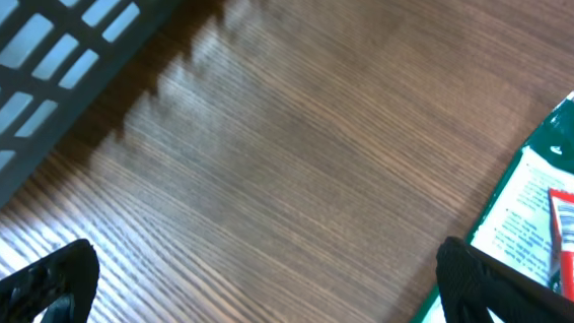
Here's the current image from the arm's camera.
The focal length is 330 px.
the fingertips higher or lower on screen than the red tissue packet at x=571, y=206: lower
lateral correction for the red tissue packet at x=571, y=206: right
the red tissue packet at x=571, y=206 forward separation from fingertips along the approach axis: 0.092 meters
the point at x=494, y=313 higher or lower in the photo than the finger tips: lower
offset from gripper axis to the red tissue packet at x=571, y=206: right by 0.186 meters and down by 0.052 meters
